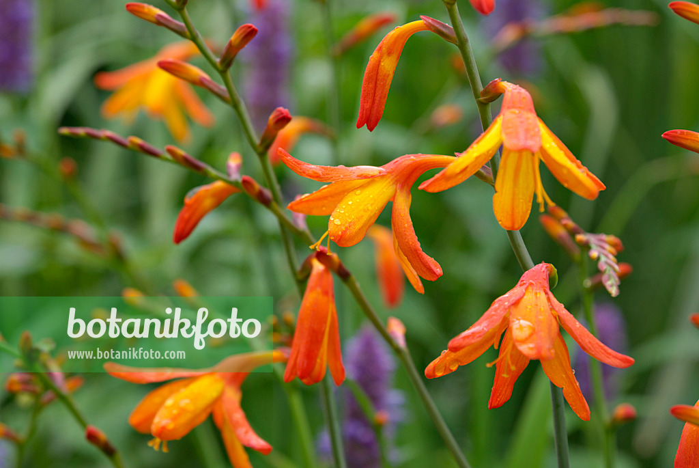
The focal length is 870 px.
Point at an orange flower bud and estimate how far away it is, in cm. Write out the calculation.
Location: (200, 206)
Edge pixels: (173, 234), (226, 182)
Apparent size = sqrt((226 - 173)^2 + (234 - 182)^2) = 74 px
Actual size: about 1.9 cm
Distance from the camera = focal length * actual size / apparent size = 870 * 1.9 / 74 = 22.3 cm
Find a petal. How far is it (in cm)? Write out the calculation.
Location: (328, 170)
Edge pixels: (282, 162), (384, 173)
Apparent size = sqrt((384 - 282)^2 + (173 - 162)^2) = 103 px
Actual size: about 2.3 cm
Distance from the camera = focal length * actual size / apparent size = 870 * 2.3 / 103 = 19.4 cm
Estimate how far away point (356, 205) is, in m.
0.19
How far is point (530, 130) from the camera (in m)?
0.17
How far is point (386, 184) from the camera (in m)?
0.20
